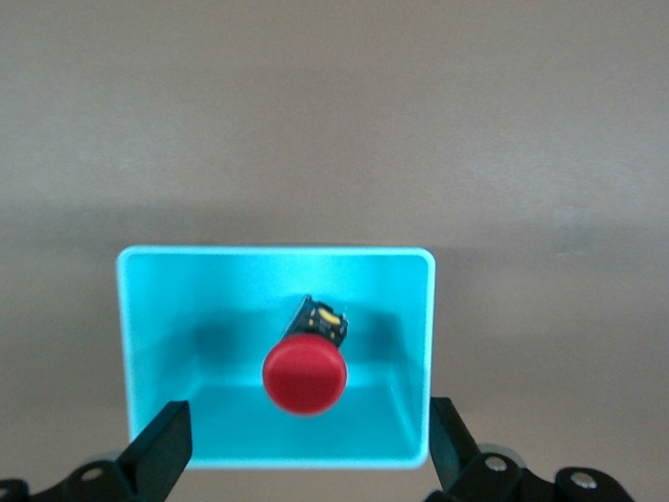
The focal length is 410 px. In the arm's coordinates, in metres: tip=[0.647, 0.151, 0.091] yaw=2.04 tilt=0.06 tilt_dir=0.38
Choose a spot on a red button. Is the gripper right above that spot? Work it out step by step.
Red button: at (305, 366)
Going straight down, the gripper lands at: (315, 384)
Gap right in the image ≈ -0.004 m
Gap up in the image ≈ 0.009 m
Image right, in the arm's axes = (cos(yaw), sin(yaw)) = (cos(2.04), sin(2.04)) = (-0.452, 0.892)
Image up, in the arm's axes = (-sin(yaw), cos(yaw)) = (-0.892, -0.452)
Move = gap right · image right + gap up · image up = -0.004 · (-0.452, 0.892) + 0.009 · (-0.892, -0.452) = (-0.006, -0.008) m
Goal = tip + move = (0.647, 0.151) + (-0.006, -0.008) = (0.641, 0.143) m
Length of the move = √((-0.006)² + (-0.008)²) = 0.010 m
Lined up (within 0.02 m)? 0.010 < 0.02, so yes
